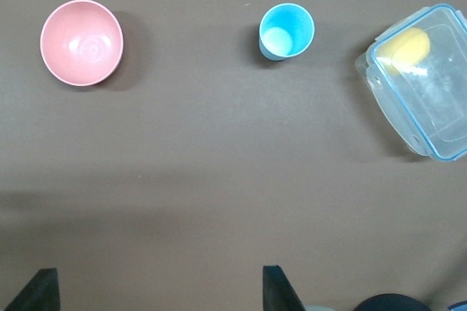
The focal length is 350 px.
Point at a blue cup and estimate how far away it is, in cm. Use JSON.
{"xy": [287, 26], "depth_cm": 54.8}
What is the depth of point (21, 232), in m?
0.622
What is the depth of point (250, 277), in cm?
59.3
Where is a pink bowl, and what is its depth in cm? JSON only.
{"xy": [82, 36], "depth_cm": 57.7}
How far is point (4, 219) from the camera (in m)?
0.623
